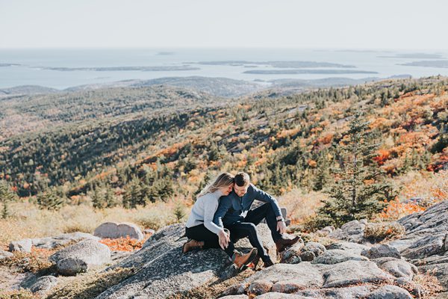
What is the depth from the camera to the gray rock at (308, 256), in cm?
607.8
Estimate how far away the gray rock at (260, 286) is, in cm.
491.4
